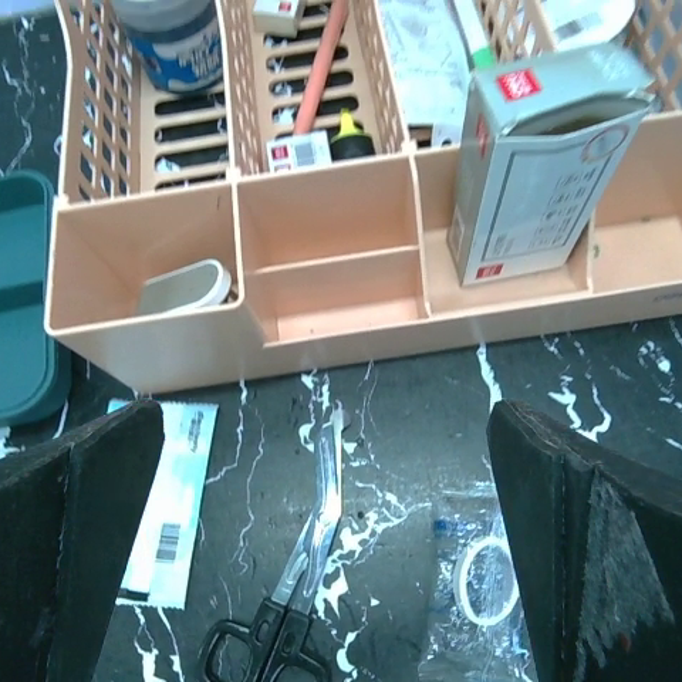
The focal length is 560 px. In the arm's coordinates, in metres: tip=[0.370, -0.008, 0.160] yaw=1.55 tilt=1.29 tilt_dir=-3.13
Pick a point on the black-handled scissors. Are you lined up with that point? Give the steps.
Black-handled scissors: at (276, 632)
Spot straight below the gripper: (361, 494)
Gap right in the image ≈ -0.040 m
Gap up in the image ≈ -0.062 m
Image right, in the arm's axes = (cos(yaw), sin(yaw)) = (cos(1.55), sin(1.55)) = (0.021, 1.000)
Image up, in the arm's axes = (-sin(yaw), cos(yaw)) = (-1.000, 0.021)
Move = gap right × image right + gap up × image up = -0.040 × (0.021, 1.000) + (-0.062) × (-1.000, 0.021) = (0.061, -0.041) m
New position = tip + move = (0.370, -0.008) + (0.061, -0.041) = (0.431, -0.049) m
Distance to move = √(0.061² + (-0.041)²) = 0.073 m
Lined up (within 0.02 m)? 0.073 ≥ 0.02, so no
